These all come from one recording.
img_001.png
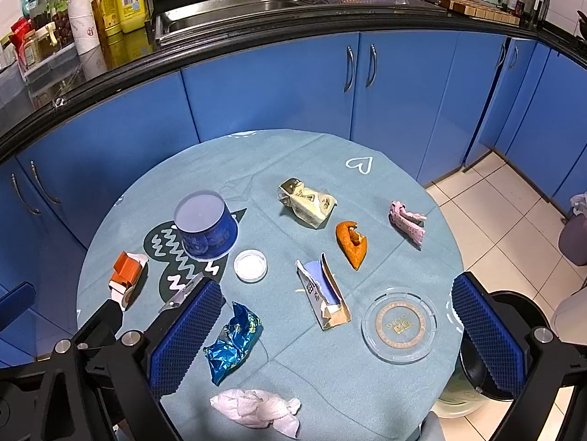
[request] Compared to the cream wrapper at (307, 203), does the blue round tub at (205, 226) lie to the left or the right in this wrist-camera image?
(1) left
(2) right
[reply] 1
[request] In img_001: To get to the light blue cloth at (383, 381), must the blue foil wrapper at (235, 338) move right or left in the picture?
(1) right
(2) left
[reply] 1
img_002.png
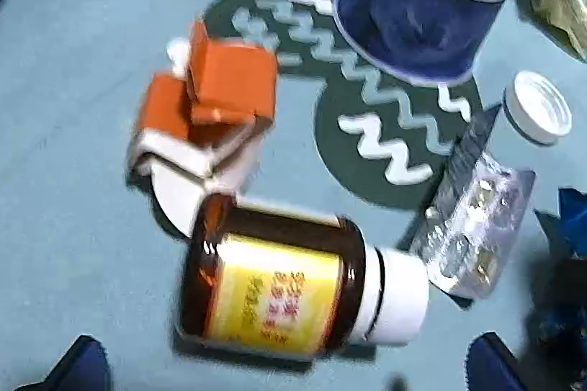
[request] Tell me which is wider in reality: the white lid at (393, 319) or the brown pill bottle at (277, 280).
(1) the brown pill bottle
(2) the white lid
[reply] 1
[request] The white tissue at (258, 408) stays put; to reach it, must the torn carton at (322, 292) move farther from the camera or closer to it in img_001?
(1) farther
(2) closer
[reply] 2
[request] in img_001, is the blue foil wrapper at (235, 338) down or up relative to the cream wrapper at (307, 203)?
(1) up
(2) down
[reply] 2
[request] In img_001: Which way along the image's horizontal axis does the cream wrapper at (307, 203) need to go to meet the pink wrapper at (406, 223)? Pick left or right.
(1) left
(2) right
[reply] 2
